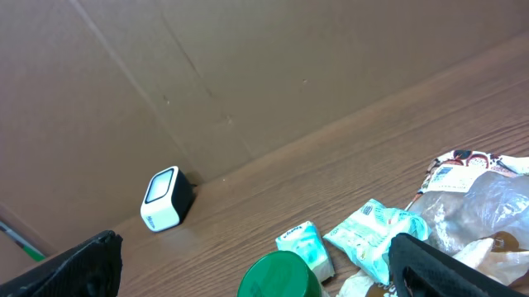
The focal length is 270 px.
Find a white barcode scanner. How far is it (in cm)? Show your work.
Location: (168, 200)
Edges: (141, 216), (189, 184)
Size in the image = sqrt((189 - 141)^2 + (216 - 184)^2) = 58 px
Real size ≈ 12.2 cm
Depth = focal length * real size / size in the image = 270 * 12.2 / 58 = 56.8 cm
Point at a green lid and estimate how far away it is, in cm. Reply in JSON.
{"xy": [279, 276], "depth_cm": 21.7}
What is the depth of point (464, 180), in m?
0.250
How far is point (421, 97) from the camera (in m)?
0.501
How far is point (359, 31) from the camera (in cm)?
52.3
